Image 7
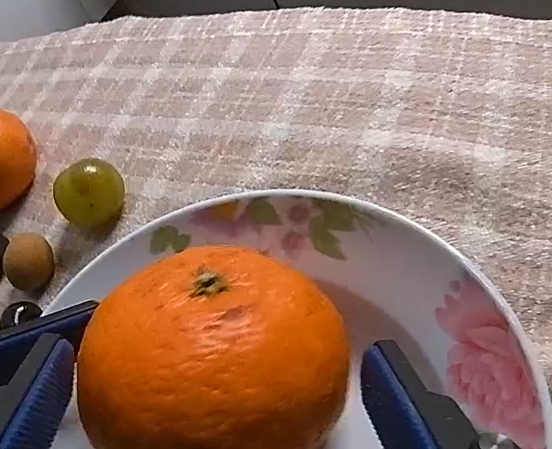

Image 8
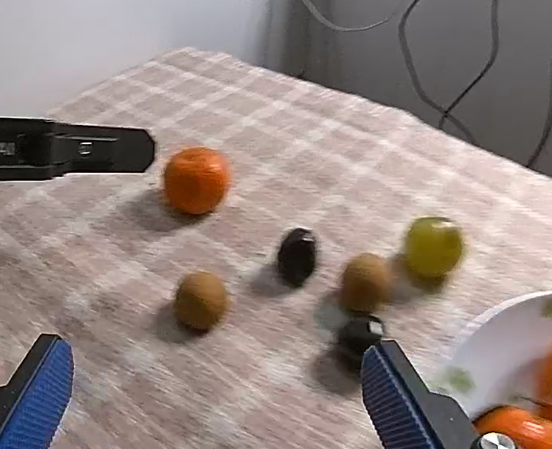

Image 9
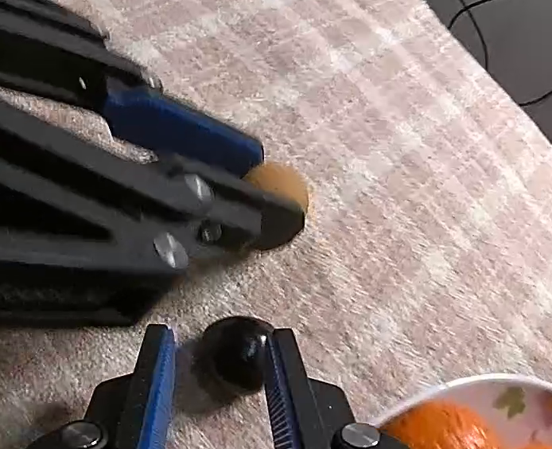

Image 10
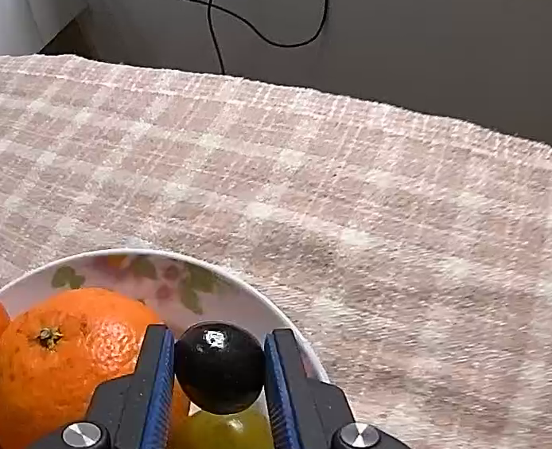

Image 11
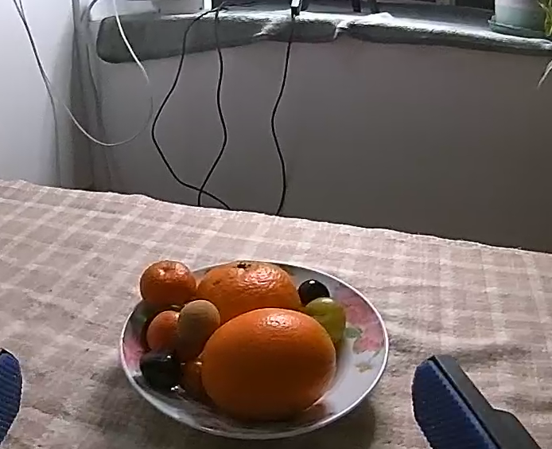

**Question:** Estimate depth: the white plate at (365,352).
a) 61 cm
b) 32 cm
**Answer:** b

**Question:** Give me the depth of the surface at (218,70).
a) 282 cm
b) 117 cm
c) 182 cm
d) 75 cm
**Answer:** d

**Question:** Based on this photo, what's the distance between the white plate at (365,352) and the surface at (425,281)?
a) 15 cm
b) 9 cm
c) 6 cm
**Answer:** a

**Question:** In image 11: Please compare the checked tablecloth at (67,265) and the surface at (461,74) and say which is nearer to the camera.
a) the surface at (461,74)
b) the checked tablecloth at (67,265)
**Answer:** b

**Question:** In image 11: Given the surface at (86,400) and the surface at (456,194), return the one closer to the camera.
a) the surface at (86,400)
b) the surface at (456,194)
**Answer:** a

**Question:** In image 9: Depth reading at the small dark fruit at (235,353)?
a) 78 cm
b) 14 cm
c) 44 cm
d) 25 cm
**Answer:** b

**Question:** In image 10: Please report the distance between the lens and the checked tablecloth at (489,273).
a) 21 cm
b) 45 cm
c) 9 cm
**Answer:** a

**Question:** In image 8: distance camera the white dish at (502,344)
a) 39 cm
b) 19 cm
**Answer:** b

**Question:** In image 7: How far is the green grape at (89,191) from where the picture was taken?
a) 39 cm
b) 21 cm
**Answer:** b

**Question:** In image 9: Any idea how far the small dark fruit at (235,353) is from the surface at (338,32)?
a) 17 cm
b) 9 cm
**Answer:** a

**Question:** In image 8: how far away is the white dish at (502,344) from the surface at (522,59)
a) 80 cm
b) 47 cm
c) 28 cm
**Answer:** b

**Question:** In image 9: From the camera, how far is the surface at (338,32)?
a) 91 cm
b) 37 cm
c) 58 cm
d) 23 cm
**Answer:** d

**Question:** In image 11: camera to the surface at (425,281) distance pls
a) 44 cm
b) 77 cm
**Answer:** a

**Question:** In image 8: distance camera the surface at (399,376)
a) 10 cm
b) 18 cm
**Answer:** a

